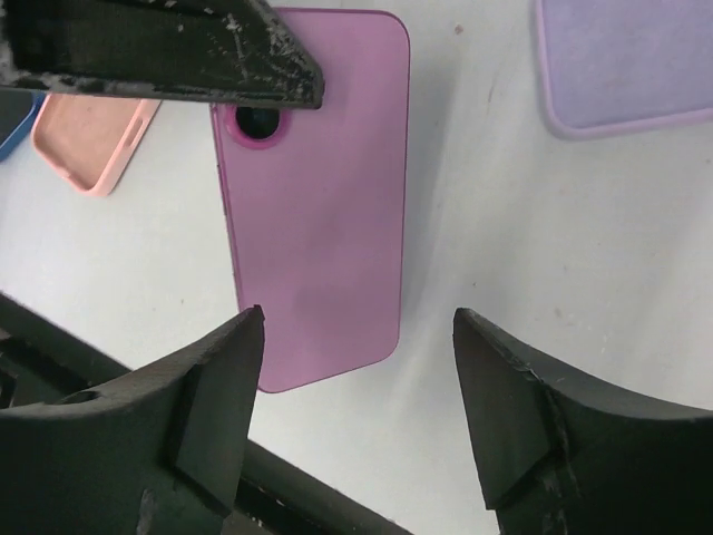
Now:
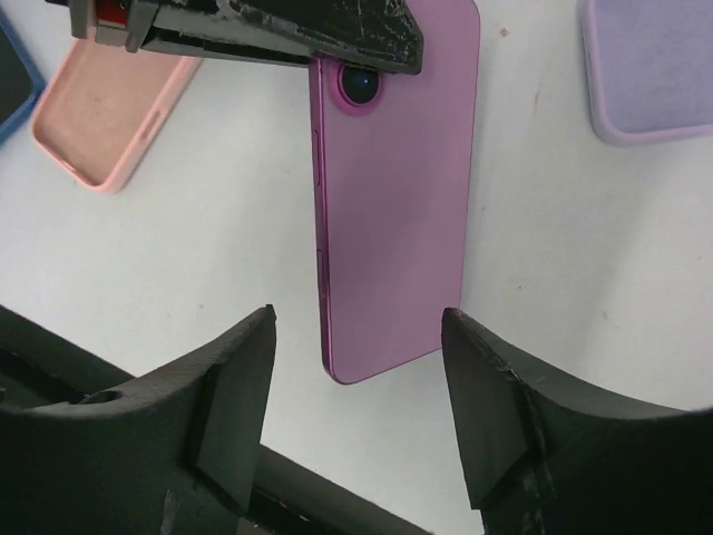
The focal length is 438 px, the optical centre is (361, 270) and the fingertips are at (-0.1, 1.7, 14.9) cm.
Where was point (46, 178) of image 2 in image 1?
[45, 185]
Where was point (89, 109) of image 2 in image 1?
[82, 119]
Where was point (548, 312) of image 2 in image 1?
[502, 309]
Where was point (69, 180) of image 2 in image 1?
[65, 185]
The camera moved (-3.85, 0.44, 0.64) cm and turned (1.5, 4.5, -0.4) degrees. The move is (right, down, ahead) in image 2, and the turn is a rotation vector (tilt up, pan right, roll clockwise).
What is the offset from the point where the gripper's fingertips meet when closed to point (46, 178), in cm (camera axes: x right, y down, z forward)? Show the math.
In image 1: (45, 185)
Lens distortion: small
With the camera's turn undone = (45, 185) rotated by (-1.5, -4.5, 0.4) degrees = (-8, 189)
Shift in x = -8 - 46 = -54 px
Pixels from centre = -8 - 361 = -369 px
Depth = (focal length * move right - pixels from centre * move ahead) / shift = (438 * (-3.85) - (-369) * 0.64) / (-54) = (-1686.3 - (-236.16)) / (-54) = -1450.14 / (-54) = 26.9 cm
Right of the camera: about -19.7 cm
Down from the camera: about -5.7 cm
From the fingertips = (right, down, depth) - fingertips = (-19.7, -5.7, 26.9) - (-0.1, 1.7, 14.9) = (-19.6, -7.4, 12.0) cm
Is that point where the fingertips would close? no
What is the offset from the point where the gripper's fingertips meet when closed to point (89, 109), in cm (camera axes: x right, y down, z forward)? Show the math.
In image 1: (82, 119)
Lens distortion: small
With the camera's turn undone = (82, 119) rotated by (-1.5, -4.5, 0.4) degrees = (35, 122)
Shift in x = 35 - 89 = -54 px
Pixels from centre = 35 - 361 = -326 px
Depth = (focal length * move right - pixels from centre * move ahead) / shift = (438 * (-3.85) - (-326) * 0.64) / (-54) = (-1686.3 - (-208.64)) / (-54) = -1477.66 / (-54) = 27.4 cm
Right of the camera: about -17.3 cm
Down from the camera: about -10.2 cm
From the fingertips = (right, down, depth) - fingertips = (-17.3, -10.2, 27.4) - (-0.1, 1.7, 14.9) = (-17.2, -11.9, 12.5) cm
Is that point where the fingertips would close? no
